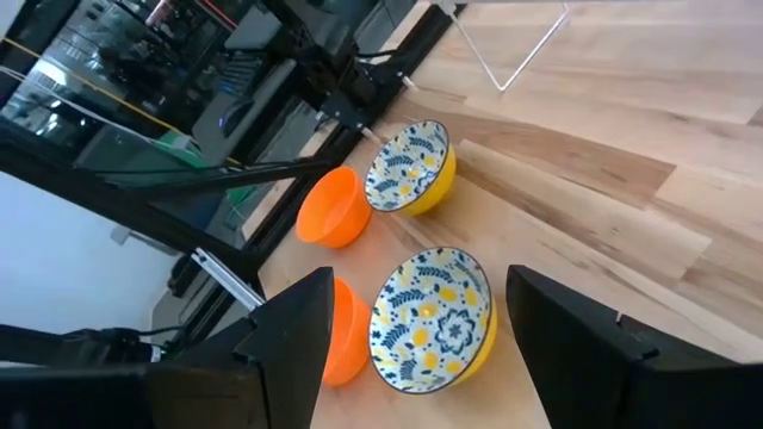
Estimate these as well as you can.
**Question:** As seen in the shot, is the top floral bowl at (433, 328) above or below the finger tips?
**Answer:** below

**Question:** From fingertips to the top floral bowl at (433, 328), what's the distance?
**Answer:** 26.4 centimeters

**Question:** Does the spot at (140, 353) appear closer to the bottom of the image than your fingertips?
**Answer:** yes

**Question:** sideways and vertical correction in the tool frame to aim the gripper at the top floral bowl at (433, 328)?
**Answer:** 2.8 centimeters right, then 16.8 centimeters down

